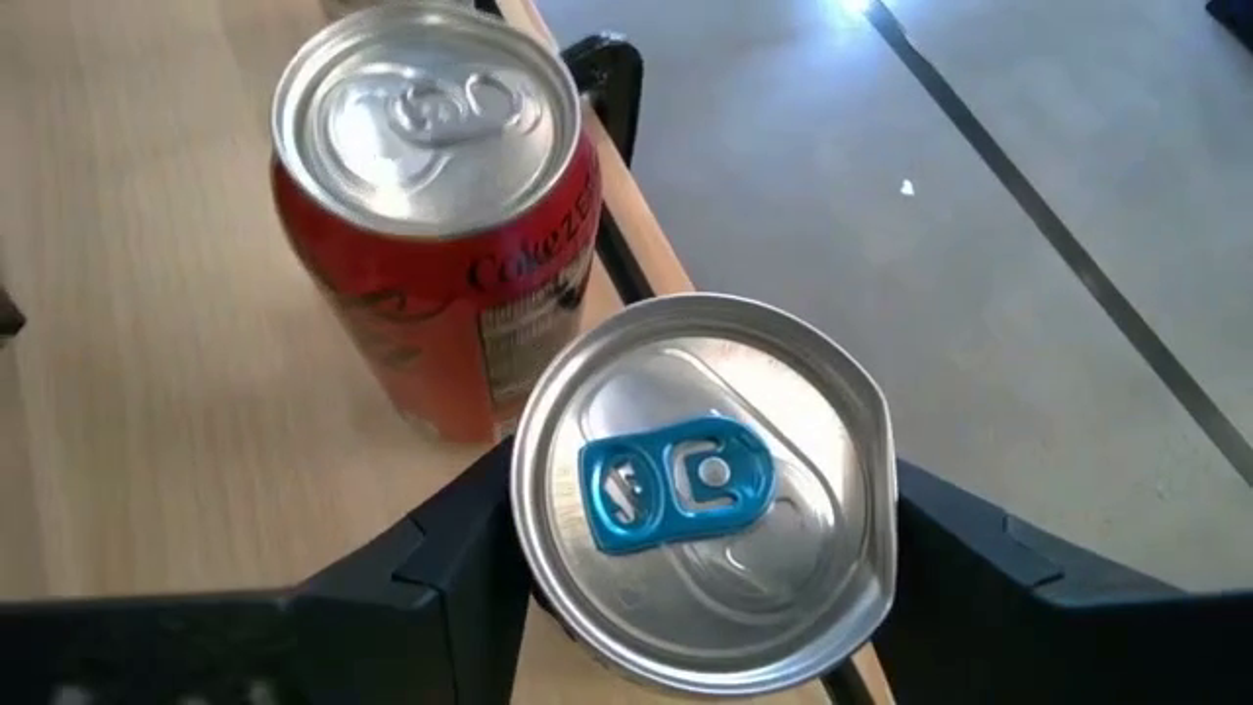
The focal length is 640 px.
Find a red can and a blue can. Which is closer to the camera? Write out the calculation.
Red can: at (437, 216), depth ≈ 10.9 cm
Blue can: at (690, 490), depth ≈ 8.0 cm
Compare the depths: 8.0 < 10.9
Closer to the camera: blue can
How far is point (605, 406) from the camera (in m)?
0.086
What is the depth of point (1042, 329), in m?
1.382
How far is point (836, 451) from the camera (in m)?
0.084
